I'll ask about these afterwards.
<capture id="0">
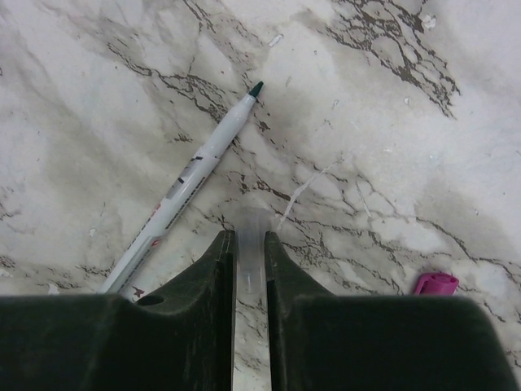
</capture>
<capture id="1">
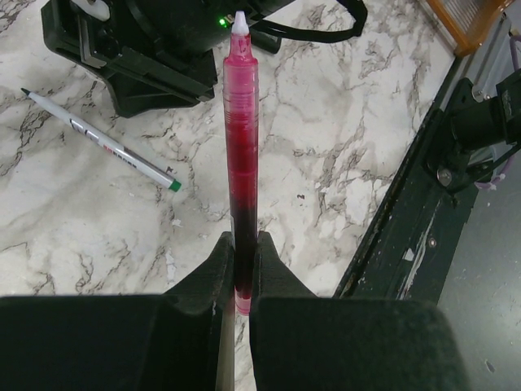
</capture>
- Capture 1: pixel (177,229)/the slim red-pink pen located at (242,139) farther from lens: Pixel (177,229).
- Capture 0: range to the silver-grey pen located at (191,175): 0.136 m.
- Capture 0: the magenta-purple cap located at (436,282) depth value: 0.144 m.
